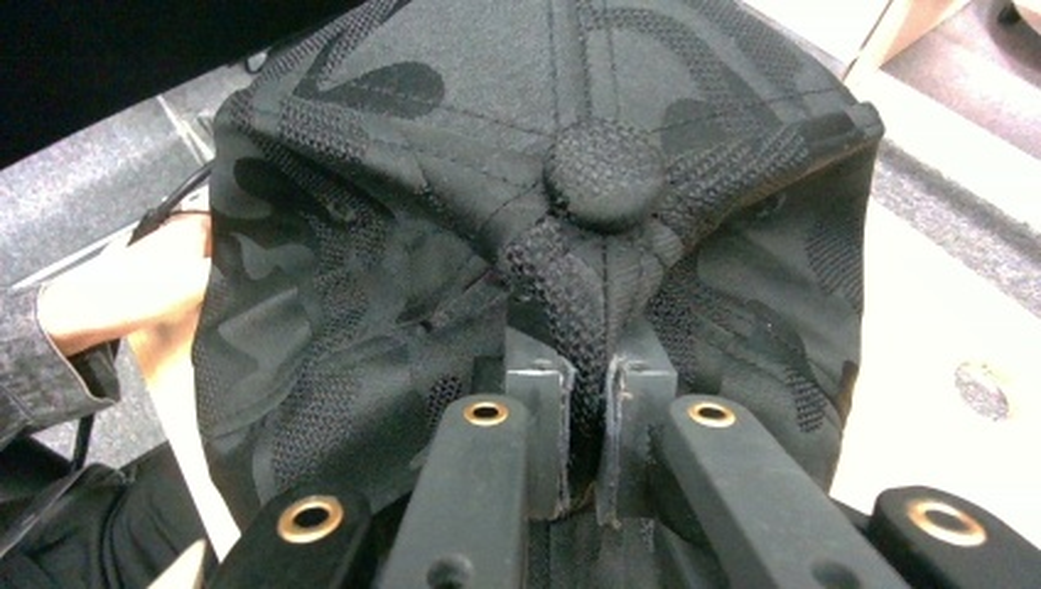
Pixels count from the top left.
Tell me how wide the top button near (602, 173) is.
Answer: About 1.7 centimeters.
